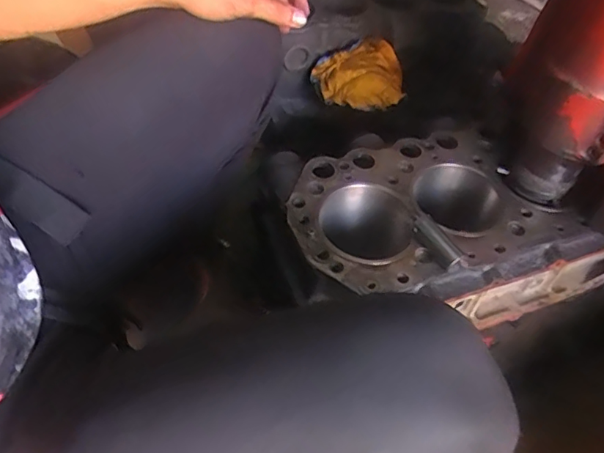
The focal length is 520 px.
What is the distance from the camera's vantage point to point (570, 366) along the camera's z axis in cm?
68.5

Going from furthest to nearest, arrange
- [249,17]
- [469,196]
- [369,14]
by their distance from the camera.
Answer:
[369,14], [469,196], [249,17]

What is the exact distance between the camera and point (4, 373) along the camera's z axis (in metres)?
0.319

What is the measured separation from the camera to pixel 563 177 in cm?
53.7

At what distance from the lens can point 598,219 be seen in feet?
1.683

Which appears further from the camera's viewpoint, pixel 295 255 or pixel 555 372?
pixel 555 372

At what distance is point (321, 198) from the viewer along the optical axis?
0.537 metres

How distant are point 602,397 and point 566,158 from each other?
0.363m

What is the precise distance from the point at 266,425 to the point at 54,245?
267mm

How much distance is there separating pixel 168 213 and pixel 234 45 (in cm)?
16.8

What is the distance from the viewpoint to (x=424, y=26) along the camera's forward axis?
0.875 m

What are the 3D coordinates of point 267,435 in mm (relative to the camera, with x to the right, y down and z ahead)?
(-17, 101, 251)

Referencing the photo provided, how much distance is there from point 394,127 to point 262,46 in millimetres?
413

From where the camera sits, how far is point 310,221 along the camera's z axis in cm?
50.5

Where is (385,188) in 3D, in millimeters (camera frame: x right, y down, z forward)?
(87, -39, 541)

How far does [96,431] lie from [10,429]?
0.069 metres

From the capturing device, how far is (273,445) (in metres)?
0.249

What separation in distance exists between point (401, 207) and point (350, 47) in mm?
415

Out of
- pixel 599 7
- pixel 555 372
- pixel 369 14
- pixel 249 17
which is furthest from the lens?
pixel 369 14

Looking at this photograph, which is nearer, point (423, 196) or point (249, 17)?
point (249, 17)

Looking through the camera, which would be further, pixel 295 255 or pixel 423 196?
pixel 423 196

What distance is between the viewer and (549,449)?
66.0 cm

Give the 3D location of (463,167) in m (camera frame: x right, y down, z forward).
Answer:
(0.179, -0.065, 0.572)
